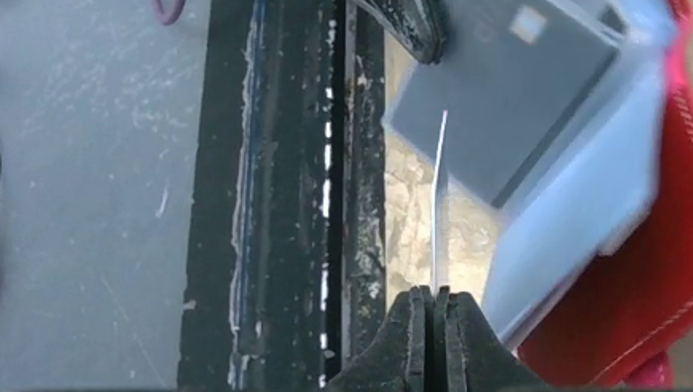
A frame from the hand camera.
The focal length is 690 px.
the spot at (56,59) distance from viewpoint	0.623 meters
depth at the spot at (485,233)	0.286 meters
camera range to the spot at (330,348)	0.337 meters
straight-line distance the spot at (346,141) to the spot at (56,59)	0.370 meters
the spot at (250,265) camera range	0.385 meters
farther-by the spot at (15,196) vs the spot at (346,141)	0.260 meters
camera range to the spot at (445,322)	0.124 meters
